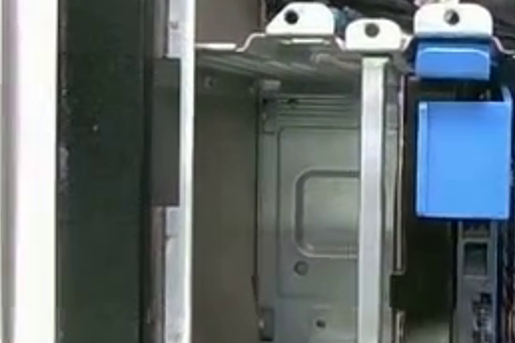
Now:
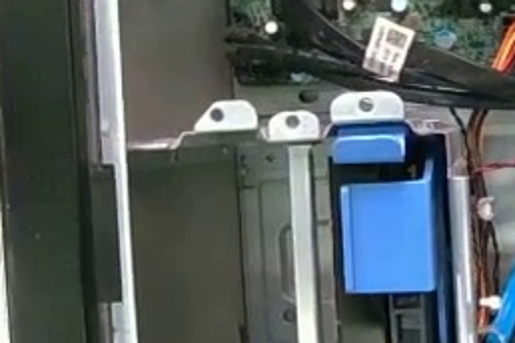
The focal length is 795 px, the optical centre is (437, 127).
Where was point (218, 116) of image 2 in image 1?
[292, 19]
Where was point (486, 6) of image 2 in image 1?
out of view
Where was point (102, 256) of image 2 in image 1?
[162, 156]
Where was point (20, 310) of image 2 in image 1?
[70, 207]
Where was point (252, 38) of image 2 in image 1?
out of view
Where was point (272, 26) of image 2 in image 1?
out of view
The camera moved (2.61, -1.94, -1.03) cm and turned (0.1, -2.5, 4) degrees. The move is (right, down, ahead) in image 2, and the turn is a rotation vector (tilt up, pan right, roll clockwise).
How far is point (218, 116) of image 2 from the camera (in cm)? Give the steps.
Same point in image 1: (292, 19)
Lens distortion: small
Corrected for the turn = (292, 19) rotated by (-0.1, 2.5, -4) degrees = (321, 30)
Parallax in x = 321 - 218 = 103 px
Pixels from centre = 321 - 437 = -116 px
Depth = (focal length × move right - pixels from centre × move ahead) / parallax = (795 × 2.61 - (-116) × (-1.03)) / 103 = (2074.95 - 119.48) / 103 = 1955.47 / 103 = 19.0 cm
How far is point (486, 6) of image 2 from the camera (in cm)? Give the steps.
Same point in image 1: out of view, so can't triangulate
Estimated depth ≈ 31.5 cm
